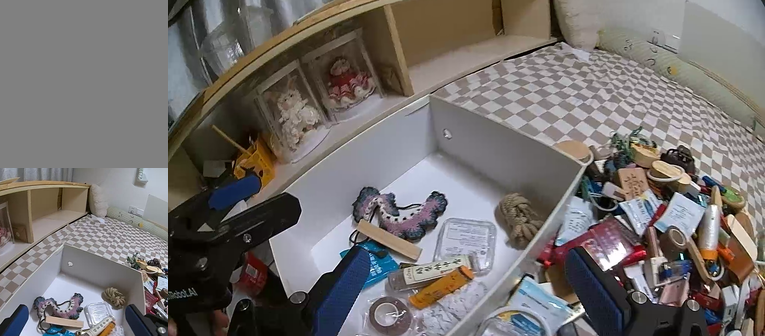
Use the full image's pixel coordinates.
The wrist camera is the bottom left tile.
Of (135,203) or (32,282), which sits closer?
(32,282)

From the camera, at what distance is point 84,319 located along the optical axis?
0.912 ft

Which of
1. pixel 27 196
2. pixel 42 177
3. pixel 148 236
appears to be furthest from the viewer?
pixel 148 236

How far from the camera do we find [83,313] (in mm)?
292

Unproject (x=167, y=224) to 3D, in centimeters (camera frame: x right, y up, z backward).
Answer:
(97.6, 36.3, -108.1)

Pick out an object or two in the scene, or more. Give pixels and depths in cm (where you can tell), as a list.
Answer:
- wooden stick [64, 321]: 23.9 cm
- orange tube [103, 334]: 21.9 cm
- labelled bottle [96, 329]: 22.5 cm
- white container [101, 263]: 35.2 cm
- rope knot [114, 297]
- clear plastic box [98, 312]

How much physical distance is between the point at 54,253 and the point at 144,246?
0.726m

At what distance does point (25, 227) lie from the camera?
46.0 cm

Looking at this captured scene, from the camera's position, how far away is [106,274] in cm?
36.2

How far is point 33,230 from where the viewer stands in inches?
24.87

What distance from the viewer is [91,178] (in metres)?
1.171

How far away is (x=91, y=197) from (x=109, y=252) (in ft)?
2.049

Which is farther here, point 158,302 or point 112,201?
point 112,201

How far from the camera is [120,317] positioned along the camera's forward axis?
301 mm

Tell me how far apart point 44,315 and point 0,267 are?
255mm

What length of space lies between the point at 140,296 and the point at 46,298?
0.266m

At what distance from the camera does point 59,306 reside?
0.295m

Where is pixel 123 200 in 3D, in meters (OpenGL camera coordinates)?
(0.443, 0.597, -1.182)
